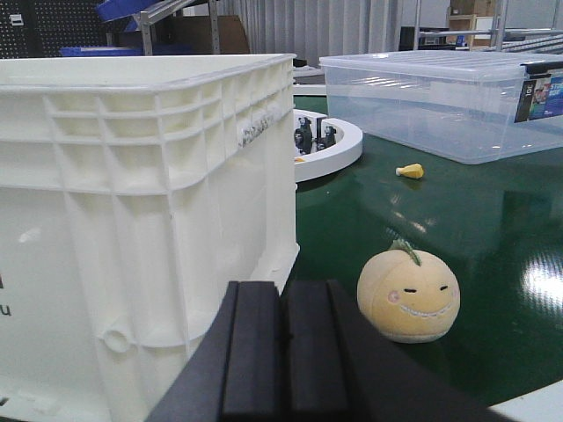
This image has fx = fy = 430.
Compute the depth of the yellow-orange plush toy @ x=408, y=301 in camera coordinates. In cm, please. Seen from the camera, the yellow-orange plush toy @ x=408, y=301 lies at a depth of 33.5 cm.
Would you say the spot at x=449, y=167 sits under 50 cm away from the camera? No
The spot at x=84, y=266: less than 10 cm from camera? No
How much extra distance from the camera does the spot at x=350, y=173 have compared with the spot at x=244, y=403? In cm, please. Behind the spot at x=244, y=403, at a greater camera distance, sits the spot at x=350, y=173, by 71.5 cm.
